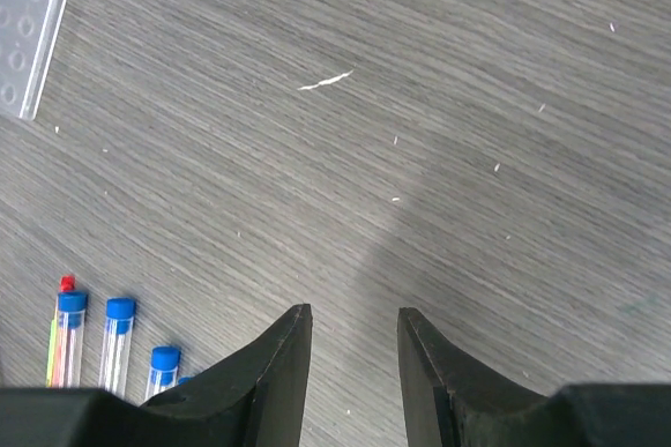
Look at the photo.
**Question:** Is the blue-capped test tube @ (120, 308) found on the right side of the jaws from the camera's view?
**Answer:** nope

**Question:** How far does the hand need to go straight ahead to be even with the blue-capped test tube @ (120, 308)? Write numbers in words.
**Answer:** five centimetres

